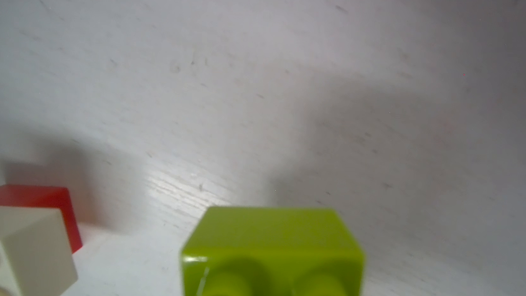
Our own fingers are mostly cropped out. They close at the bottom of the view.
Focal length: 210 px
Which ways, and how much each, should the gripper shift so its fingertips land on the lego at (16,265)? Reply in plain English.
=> Move 83 mm left, 30 mm up and 13 mm back.
